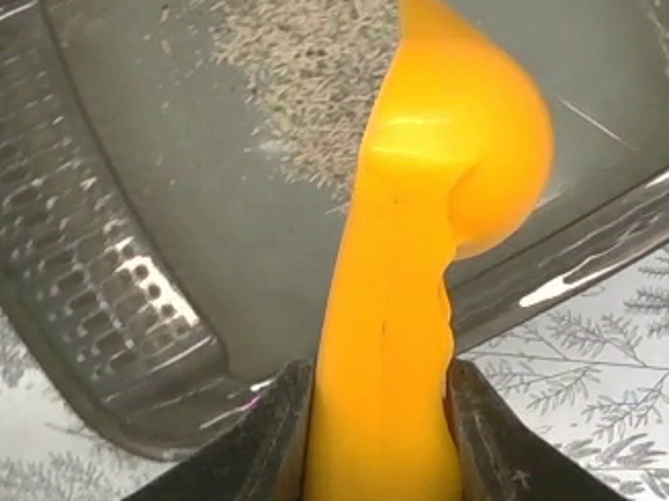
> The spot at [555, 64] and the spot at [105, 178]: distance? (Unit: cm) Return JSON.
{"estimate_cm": 22.2}
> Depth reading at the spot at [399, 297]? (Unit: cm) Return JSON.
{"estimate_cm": 14.3}
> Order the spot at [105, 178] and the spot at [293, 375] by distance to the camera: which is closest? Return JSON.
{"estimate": "spot at [293, 375]"}
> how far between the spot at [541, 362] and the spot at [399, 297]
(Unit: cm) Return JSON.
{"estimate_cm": 28.2}
